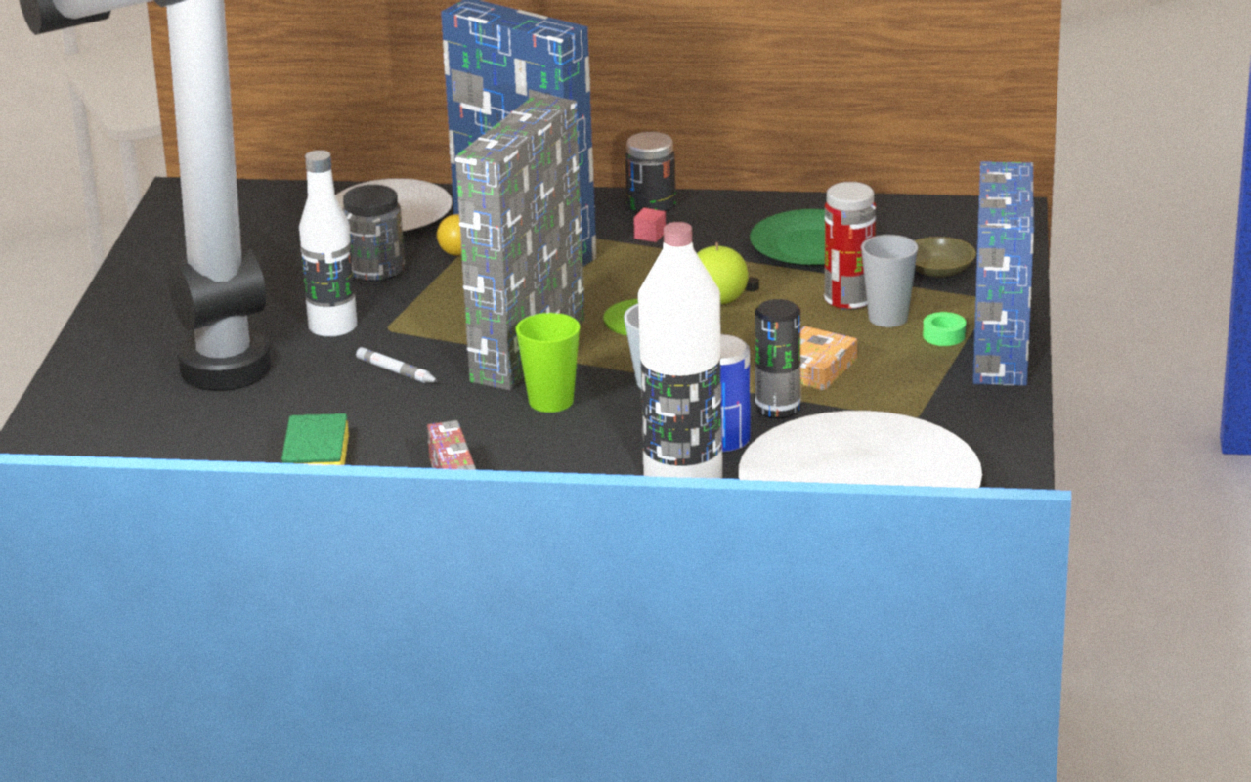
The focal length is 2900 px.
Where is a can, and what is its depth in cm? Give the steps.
Position in the image: (777, 358)
Edges: (777, 299), (777, 418)
Size in the image = 418 − 299 = 119 px
True size ≈ 14.2 cm
Depth = focal length × true size ÷ size in the image = 2900 × 14.2 ÷ 119 = 346.1 cm
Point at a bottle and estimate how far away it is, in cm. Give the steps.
Position in the image: (326, 253)
Edges: (317, 150), (333, 335)
Size in the image = √((333 − 317)² + (335 − 150)²) = 186 px
True size ≈ 23.9 cm
Depth = focal length × true size ÷ size in the image = 2900 × 23.9 ÷ 186 = 372.6 cm
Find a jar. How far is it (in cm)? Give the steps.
Position in the image: (374, 232)
Edges: (367, 185), (383, 280)
Size in the image = √((383 − 367)² + (280 − 185)²) = 96 px
True size ≈ 12.2 cm
Depth = focal length × true size ÷ size in the image = 2900 × 12.2 ÷ 96 = 368.5 cm
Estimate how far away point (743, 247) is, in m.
3.77
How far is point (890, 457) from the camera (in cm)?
327.9
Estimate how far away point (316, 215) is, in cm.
351.6
